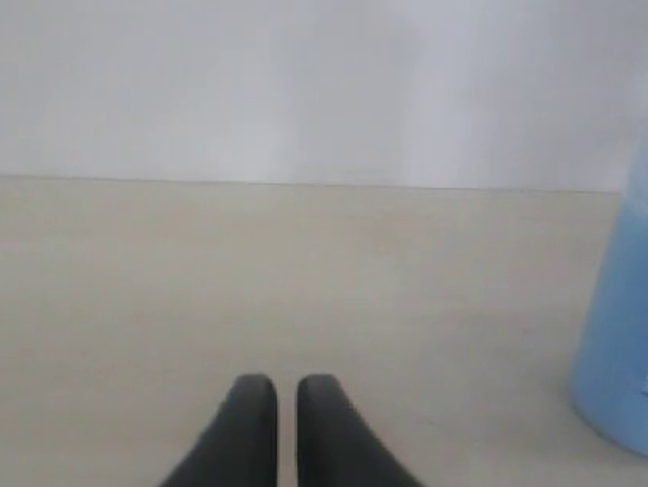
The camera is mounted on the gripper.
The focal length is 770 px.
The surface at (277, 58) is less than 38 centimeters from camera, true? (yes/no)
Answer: No
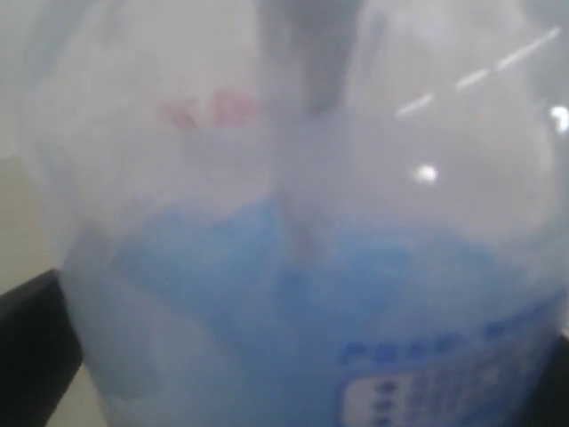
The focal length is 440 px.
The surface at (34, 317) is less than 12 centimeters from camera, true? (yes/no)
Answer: Yes
